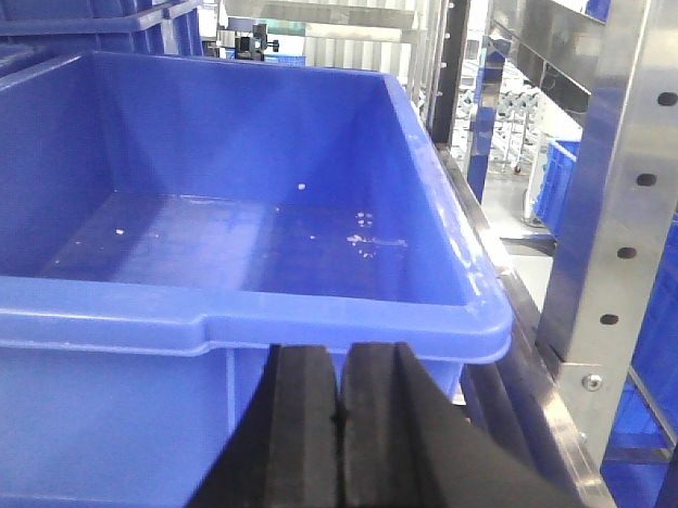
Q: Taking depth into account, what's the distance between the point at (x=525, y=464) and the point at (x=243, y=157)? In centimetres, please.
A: 43.1 centimeters
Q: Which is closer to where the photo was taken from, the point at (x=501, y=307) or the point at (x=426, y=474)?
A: the point at (x=426, y=474)
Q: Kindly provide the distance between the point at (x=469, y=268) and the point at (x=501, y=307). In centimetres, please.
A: 3.0 centimeters
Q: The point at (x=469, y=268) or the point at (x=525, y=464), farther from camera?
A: the point at (x=525, y=464)
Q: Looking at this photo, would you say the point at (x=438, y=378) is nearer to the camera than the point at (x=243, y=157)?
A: yes
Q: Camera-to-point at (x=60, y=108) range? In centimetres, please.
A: 51.2 centimeters
